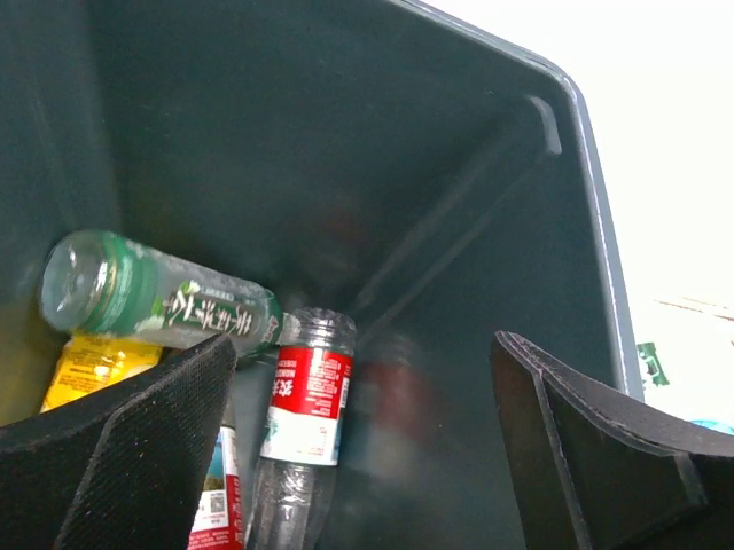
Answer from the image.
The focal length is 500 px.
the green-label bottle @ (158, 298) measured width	2.3 inches
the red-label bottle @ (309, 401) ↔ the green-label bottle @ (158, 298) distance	5.0 inches
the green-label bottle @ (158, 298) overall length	6.5 inches
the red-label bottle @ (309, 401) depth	14.4 inches
